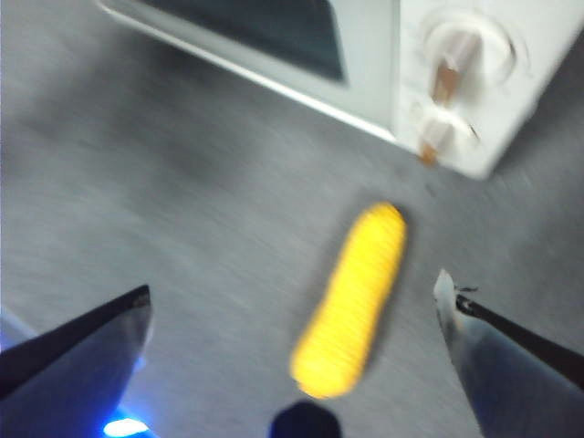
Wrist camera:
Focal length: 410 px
Q: What vertical correction in the tool frame aligns the tool tip with the corn at <351, 302>? Write numbers in words.
A: Down: eight centimetres.
Q: how much further does the gripper need to advance to be level with the corn at <351, 302>
Write numbers in words.
A: Twelve centimetres.
Q: Would the hand remain short of the oven at <438, 55> following a 9.3 centimetres forward move along its axis?
A: No.
Q: What's the planar correction from the current tool axis to the oven at <438, 55>? Write numbers in words.
A: Right: five centimetres / up: seven centimetres.
Q: Is the corn at <351, 302> left or right of the gripper, and by how much? Write numbers in words.
A: Right: four centimetres.
